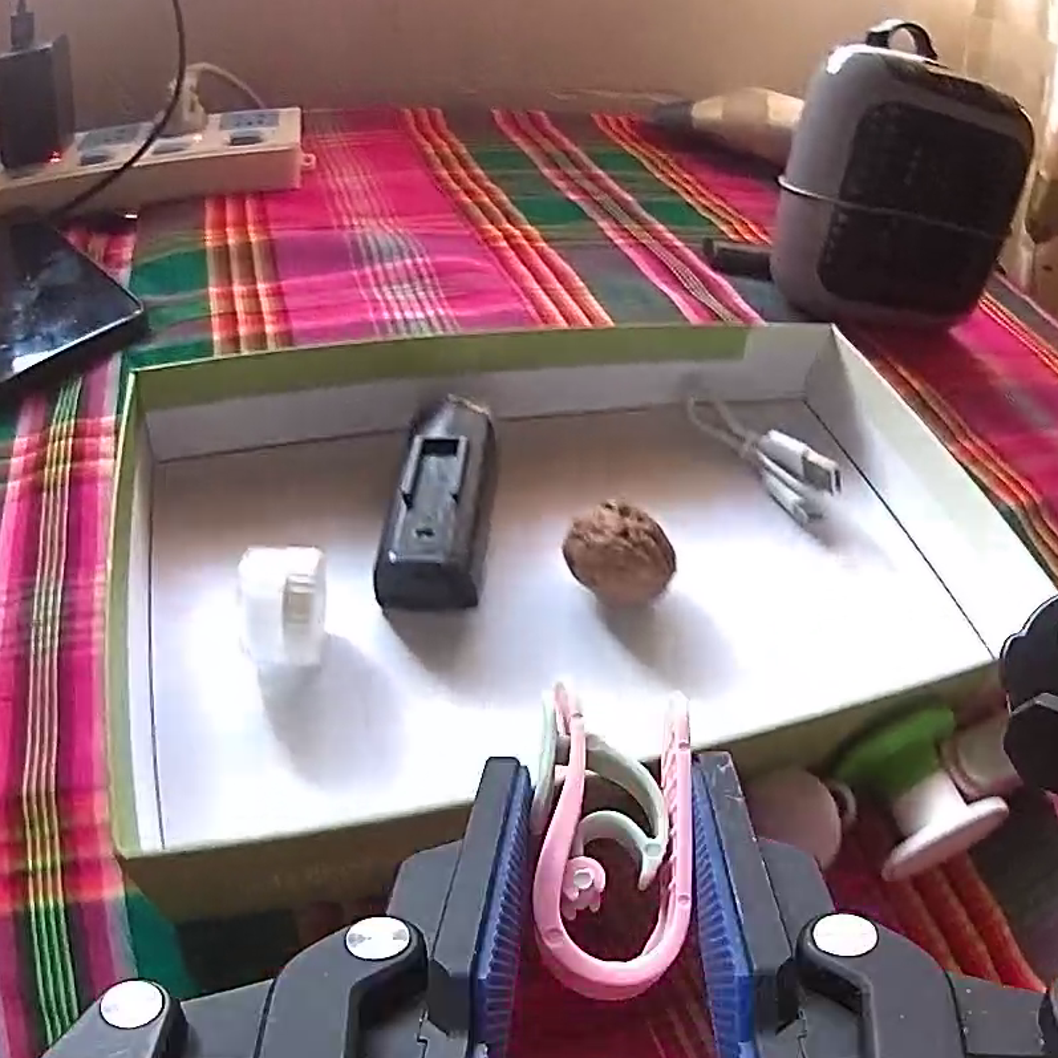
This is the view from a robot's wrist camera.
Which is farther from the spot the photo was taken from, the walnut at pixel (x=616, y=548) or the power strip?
The power strip

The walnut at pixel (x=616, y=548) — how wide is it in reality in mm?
29 millimeters

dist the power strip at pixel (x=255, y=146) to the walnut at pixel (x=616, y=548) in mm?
311 millimeters

